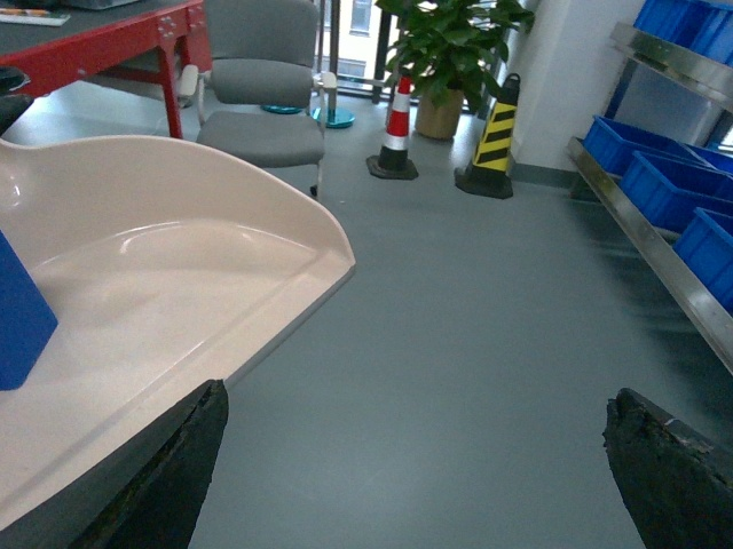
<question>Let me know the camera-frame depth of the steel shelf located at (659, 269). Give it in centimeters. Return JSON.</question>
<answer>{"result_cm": 169.3}</answer>
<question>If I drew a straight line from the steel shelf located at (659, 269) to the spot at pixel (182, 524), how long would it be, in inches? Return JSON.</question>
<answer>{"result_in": 76.8}</answer>
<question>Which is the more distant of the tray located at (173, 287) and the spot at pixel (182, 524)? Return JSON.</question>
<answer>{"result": "tray located at (173, 287)"}</answer>
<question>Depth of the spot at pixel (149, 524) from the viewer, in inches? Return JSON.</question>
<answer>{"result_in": 2.8}</answer>
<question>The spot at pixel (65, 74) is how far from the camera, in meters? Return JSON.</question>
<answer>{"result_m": 1.238}</answer>
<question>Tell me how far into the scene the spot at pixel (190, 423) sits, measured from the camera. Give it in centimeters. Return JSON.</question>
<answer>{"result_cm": 8.1}</answer>
